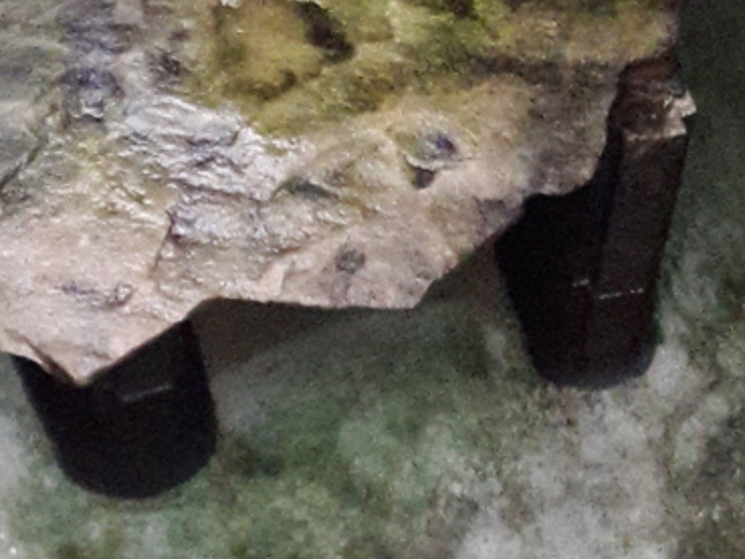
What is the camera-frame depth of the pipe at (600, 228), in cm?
119.4
